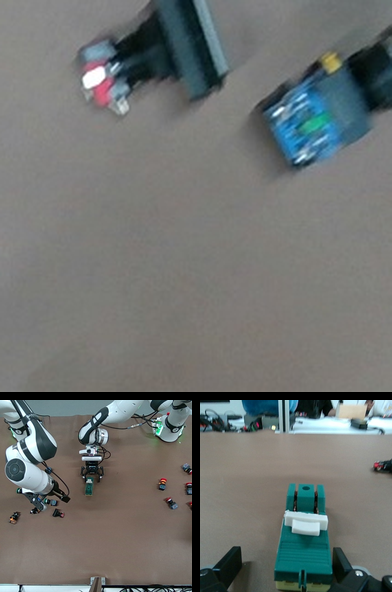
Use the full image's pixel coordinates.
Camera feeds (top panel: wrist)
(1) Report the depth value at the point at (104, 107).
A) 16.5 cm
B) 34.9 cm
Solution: B)
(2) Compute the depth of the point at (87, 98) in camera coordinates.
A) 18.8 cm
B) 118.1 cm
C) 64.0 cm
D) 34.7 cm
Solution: D)
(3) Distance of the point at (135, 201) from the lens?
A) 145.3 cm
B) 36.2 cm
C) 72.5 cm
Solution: B)
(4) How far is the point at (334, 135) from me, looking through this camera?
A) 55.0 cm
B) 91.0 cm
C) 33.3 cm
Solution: C)
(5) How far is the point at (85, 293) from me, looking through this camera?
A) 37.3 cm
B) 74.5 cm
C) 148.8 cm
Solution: A)
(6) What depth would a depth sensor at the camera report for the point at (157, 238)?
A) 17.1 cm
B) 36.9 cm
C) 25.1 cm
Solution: B)
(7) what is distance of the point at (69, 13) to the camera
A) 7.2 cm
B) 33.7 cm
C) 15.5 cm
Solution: B)
